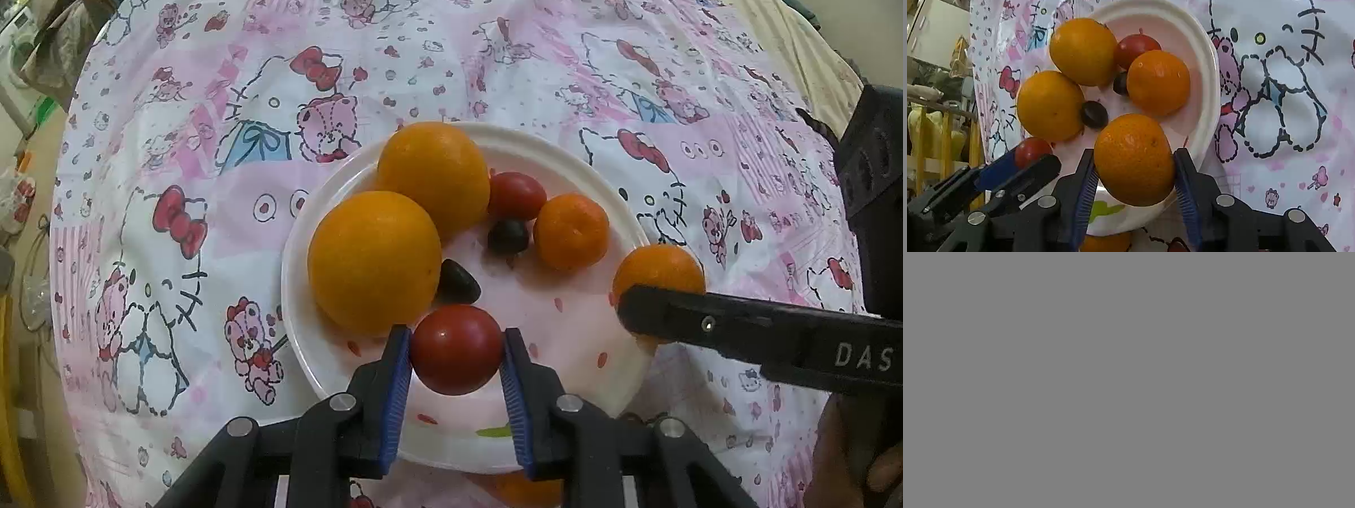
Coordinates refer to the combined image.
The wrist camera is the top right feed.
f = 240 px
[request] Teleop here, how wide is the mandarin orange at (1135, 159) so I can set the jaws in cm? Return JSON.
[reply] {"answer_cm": 3.4}
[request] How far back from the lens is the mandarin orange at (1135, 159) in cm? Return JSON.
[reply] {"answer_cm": 9.6}
